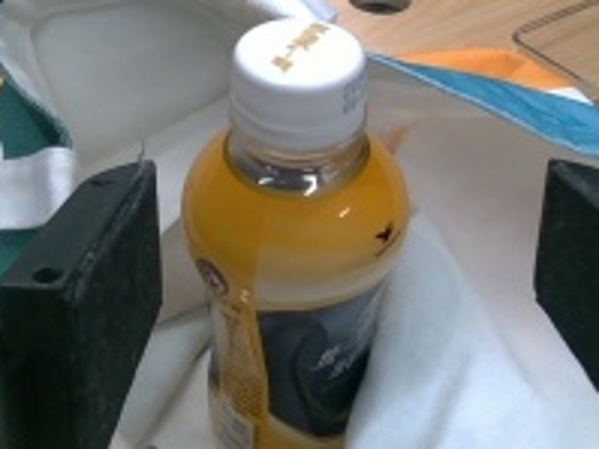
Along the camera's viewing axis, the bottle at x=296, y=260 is 0.152 m out.
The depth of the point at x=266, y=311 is 0.164 m.
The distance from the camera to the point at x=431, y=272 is 0.231 m.
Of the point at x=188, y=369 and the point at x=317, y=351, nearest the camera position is the point at x=317, y=351.
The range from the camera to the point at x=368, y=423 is 0.200 m.
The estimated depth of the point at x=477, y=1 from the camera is 0.500 m.
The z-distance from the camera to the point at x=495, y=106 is 0.190 m.
